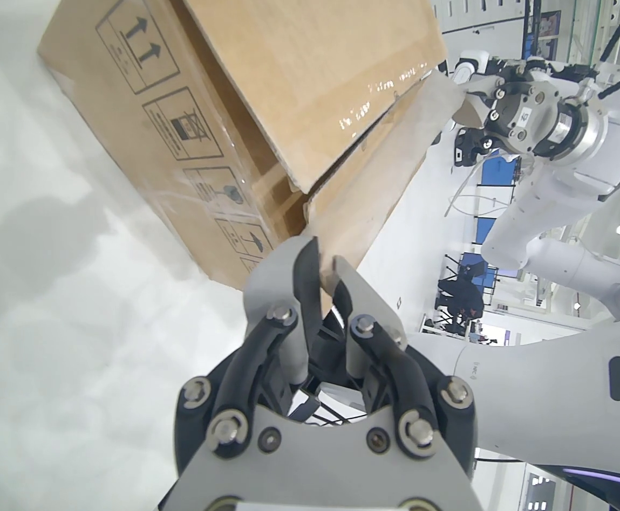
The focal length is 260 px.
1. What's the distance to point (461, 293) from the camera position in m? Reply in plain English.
4.349 meters.
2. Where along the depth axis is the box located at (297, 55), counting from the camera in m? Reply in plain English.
It's 0.124 meters away.
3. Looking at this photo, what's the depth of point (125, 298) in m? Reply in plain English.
Looks like 0.244 meters.
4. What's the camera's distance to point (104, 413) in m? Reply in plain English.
Depth: 0.239 meters.
